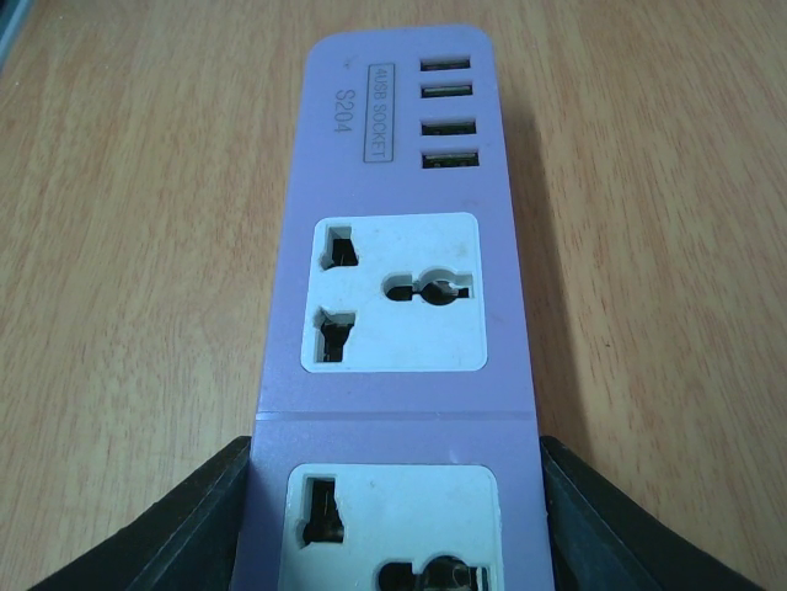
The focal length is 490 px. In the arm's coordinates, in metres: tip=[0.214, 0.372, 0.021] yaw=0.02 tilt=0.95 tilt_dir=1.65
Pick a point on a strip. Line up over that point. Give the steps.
Strip: pixel (395, 234)
Spot straight below the gripper: (393, 463)
Gap right in the image ~ 0.002 m
Gap up in the image ~ 0.041 m
Image right, in the arm's axes = (cos(yaw), sin(yaw)) = (cos(0.02), sin(0.02)) = (1.000, 0.020)
Image up, in the arm's axes = (-sin(yaw), cos(yaw)) = (-0.020, 1.000)
Move = gap right * image right + gap up * image up = 0.002 * (1.000, 0.020) + 0.041 * (-0.020, 1.000) = (0.001, 0.041) m
Target = tip + move = (0.214, 0.372) + (0.001, 0.041) = (0.215, 0.413) m
Distance to move = sqrt(0.001**2 + 0.041**2) = 0.041 m
Lined up before the move (within 0.02 m)? 0.041 >= 0.02, so no
